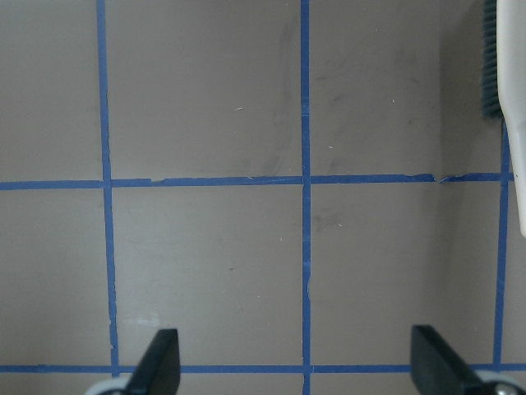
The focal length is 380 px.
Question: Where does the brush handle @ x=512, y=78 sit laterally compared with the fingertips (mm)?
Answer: 242 right

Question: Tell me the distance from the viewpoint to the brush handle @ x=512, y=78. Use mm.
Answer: 392

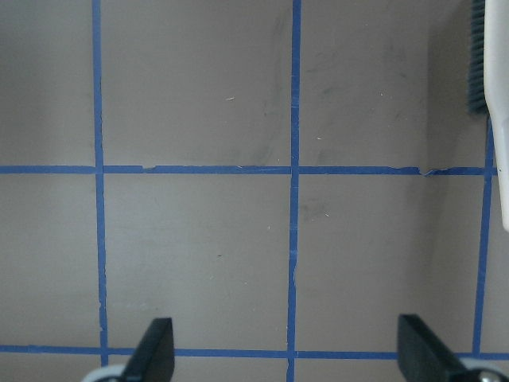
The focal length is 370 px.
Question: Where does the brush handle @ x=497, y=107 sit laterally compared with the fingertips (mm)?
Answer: 243 right

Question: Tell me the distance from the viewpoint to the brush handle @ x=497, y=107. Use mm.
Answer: 392

